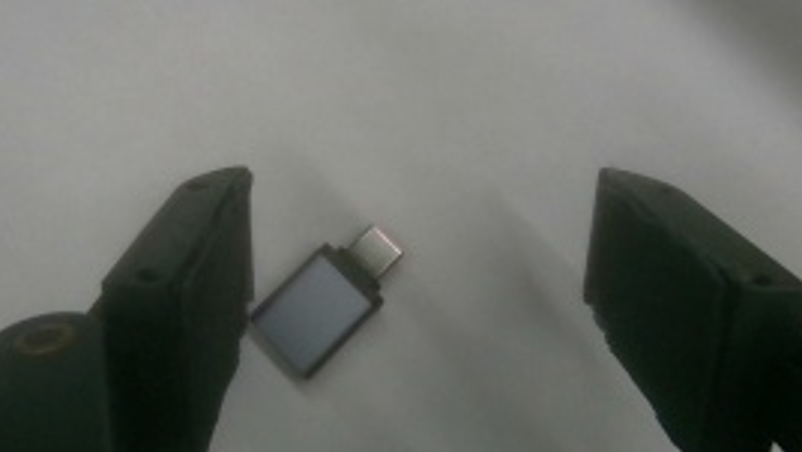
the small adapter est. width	14 mm
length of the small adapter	28 mm
